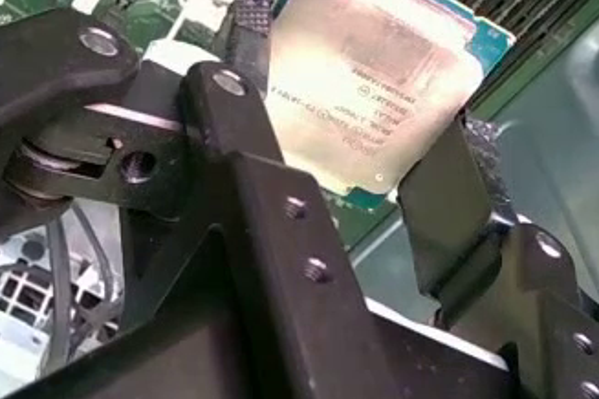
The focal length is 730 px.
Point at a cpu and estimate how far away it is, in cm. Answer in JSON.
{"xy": [374, 86], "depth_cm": 14.6}
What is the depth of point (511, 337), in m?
0.102
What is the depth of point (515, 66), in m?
0.262
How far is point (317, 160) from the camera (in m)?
0.153
